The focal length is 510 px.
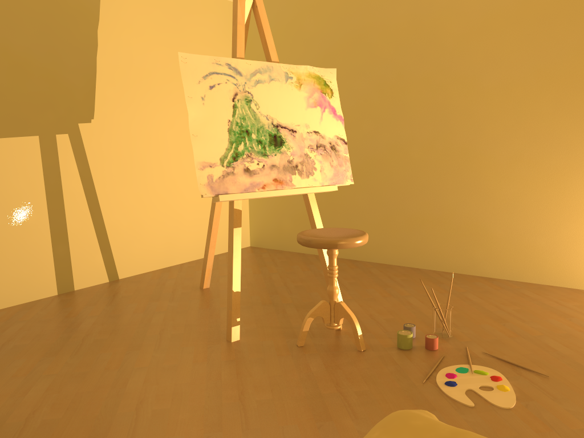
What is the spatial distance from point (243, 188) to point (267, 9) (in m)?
2.63

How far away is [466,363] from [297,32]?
10.5 feet

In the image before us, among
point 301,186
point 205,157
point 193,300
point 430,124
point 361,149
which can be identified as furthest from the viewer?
point 361,149

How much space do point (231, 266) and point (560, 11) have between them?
2.62 metres

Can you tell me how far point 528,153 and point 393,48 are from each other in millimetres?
1285

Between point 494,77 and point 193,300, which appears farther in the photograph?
point 494,77

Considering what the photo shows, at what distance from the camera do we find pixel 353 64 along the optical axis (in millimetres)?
4122

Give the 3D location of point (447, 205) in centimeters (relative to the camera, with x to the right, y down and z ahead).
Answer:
(117, -10, 380)

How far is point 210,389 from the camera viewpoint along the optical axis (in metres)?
2.05

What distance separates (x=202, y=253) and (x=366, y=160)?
166cm

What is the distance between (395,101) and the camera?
3948 millimetres

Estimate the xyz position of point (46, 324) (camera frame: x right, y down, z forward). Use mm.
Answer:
(-1391, 600, 2866)

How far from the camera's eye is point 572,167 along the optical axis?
328 centimetres

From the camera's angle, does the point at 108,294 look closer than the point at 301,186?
No

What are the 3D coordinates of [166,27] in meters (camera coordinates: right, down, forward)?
(-1.01, -1.54, 4.05)

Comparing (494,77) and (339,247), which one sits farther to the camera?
(494,77)

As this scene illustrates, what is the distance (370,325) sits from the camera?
275 cm

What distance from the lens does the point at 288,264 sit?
4.23 m

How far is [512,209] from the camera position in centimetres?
353

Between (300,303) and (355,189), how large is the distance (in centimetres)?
142

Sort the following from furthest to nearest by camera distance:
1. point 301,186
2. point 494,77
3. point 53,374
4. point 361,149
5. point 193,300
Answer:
point 361,149 > point 494,77 > point 193,300 > point 301,186 > point 53,374

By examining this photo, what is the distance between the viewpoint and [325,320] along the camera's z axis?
8.18ft

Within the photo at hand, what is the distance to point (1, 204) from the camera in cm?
314
